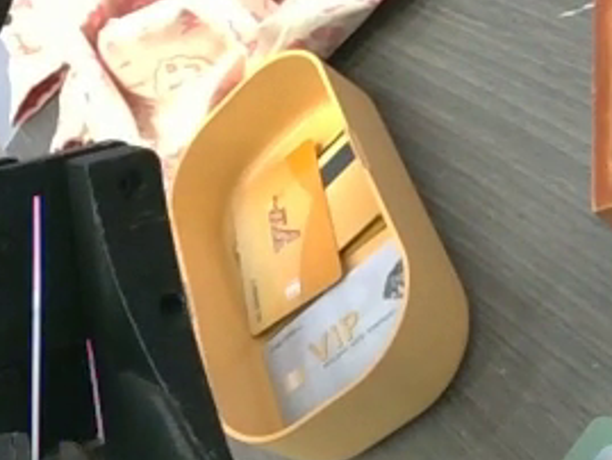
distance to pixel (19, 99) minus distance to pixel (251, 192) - 0.246 m
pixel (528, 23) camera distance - 0.435 m
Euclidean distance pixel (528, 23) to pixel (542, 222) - 0.092 m
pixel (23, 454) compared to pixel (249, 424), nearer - pixel (23, 454)
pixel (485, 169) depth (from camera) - 0.417 m
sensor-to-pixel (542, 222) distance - 0.386 m
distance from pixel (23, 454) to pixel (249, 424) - 0.281 m
